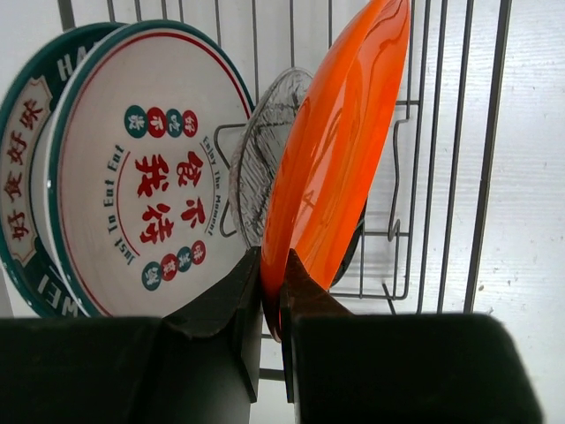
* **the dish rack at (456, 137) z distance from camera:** 291 millimeters
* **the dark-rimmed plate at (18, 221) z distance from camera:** 158 millimeters
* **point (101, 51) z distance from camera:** 159 millimeters
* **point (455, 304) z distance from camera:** 330 millimeters
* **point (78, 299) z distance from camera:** 152 millimeters
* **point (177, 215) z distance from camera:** 237 millimeters
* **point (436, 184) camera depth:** 304 millimeters
